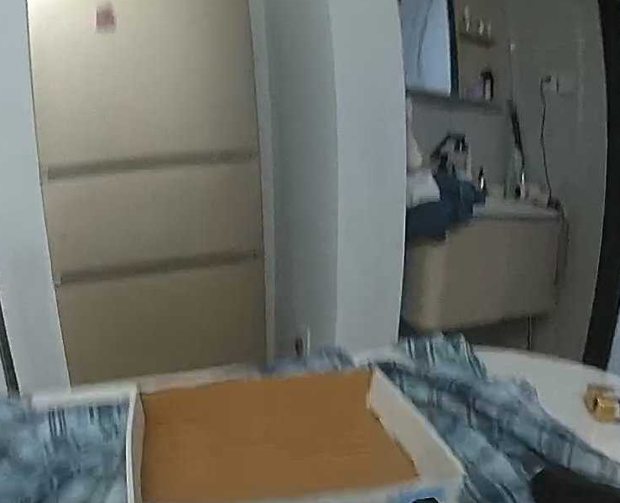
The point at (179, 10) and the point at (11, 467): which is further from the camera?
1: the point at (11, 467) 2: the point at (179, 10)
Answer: 2
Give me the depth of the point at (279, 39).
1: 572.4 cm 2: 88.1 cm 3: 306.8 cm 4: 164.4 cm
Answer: 4
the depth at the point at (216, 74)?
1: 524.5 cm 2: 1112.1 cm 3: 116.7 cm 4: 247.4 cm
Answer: 3
